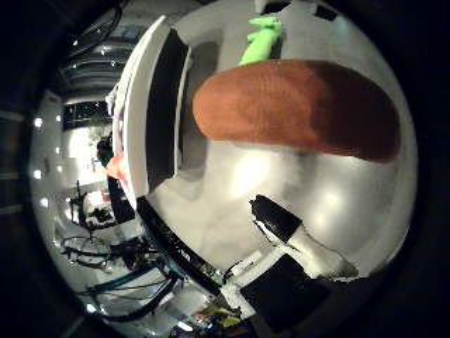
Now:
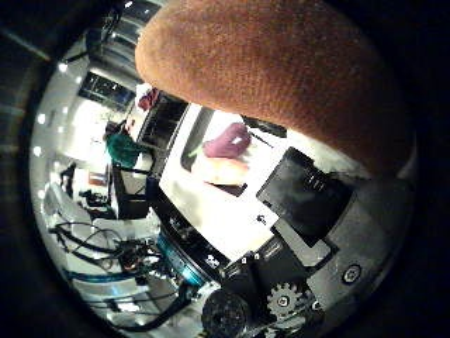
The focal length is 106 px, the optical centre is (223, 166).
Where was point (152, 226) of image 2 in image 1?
[138, 224]
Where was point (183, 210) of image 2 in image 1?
[153, 205]
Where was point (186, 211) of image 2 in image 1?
[155, 206]
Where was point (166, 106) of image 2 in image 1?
hidden
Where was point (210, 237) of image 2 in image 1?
[175, 230]
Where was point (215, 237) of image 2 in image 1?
[178, 230]
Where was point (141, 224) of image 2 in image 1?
[128, 226]
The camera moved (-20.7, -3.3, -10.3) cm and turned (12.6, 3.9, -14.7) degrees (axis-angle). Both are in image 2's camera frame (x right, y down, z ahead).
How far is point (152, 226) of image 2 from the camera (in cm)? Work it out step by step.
In image 1: (138, 224)
Lens distortion: too large to triangulate
Depth ≈ 43.5 cm
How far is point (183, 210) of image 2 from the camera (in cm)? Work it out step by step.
In image 1: (153, 205)
Lens distortion: too large to triangulate
Depth ≈ 45.5 cm
